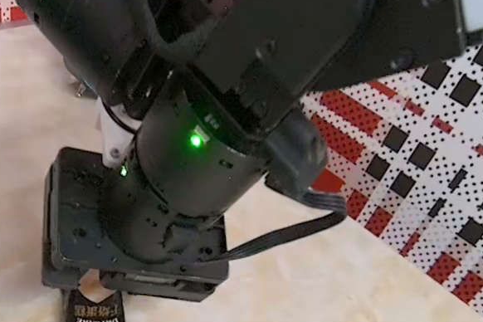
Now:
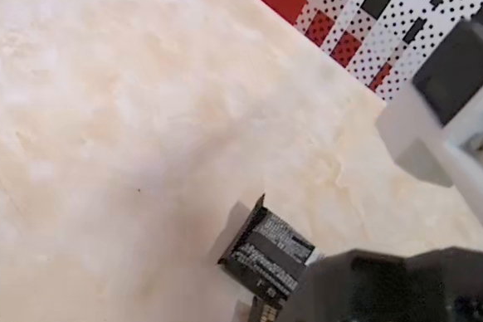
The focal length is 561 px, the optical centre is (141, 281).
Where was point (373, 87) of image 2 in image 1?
[405, 252]
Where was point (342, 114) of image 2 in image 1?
[377, 276]
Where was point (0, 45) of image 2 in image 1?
hidden
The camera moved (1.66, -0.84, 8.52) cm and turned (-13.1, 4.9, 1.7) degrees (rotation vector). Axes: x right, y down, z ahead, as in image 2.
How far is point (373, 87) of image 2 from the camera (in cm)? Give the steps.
Match in image 1: (405, 252)
Lens distortion: small, but non-square pixels can throw off triangulation
Estimated depth ≈ 52.1 cm
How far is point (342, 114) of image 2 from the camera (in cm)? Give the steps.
Match in image 1: (377, 276)
Lens distortion: small, but non-square pixels can throw off triangulation
Estimated depth ≈ 42.2 cm
